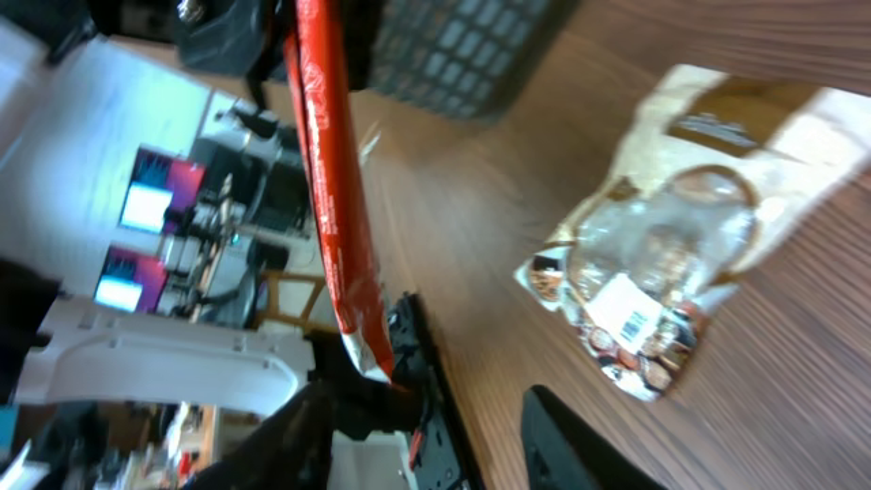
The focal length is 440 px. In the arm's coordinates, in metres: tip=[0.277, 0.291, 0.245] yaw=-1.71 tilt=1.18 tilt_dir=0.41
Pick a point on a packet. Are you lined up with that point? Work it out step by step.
Packet: pixel (742, 147)
Going straight down, the gripper lands at: (809, 446)
Gap right in the image ≈ 0.027 m (measured in the arm's xy plane; from this camera angle, the point appears left of the landing spot)
Gap up in the image ≈ 0.170 m
Image right, in the arm's axes = (cos(yaw), sin(yaw)) = (cos(-1.71), sin(-1.71)) = (-0.139, -0.990)
Image up, in the arm's axes = (-sin(yaw), cos(yaw)) = (0.990, -0.139)
Move = gap right · image right + gap up · image up = 0.027 · (-0.139, -0.990) + 0.170 · (0.990, -0.139) = (0.165, -0.050) m
Target = tip + move = (0.277, 0.291) + (0.165, -0.050) = (0.442, 0.241) m
Length of the move = √(0.165² + (-0.050)²) = 0.172 m
Lined up (within 0.02 m)? 0.172 ≥ 0.02, so no
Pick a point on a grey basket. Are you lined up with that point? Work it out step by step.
Grey basket: pixel (457, 49)
Going straight down, the gripper lands at: (809, 446)
Gap right in the image ≈ -0.154 m
Gap up in the image ≈ 0.379 m
Image right, in the arm's axes = (cos(yaw), sin(yaw)) = (cos(-1.71), sin(-1.71)) = (-0.139, -0.990)
Image up, in the arm's axes = (-sin(yaw), cos(yaw)) = (0.990, -0.139)
Move = gap right · image right + gap up · image up = -0.154 · (-0.139, -0.990) + 0.379 · (0.990, -0.139) = (0.397, 0.100) m
Target = tip + move = (0.277, 0.291) + (0.397, 0.100) = (0.674, 0.391) m
Length of the move = √(0.397² + 0.100²) = 0.409 m
Lined up (within 0.02 m)? 0.409 ≥ 0.02, so no
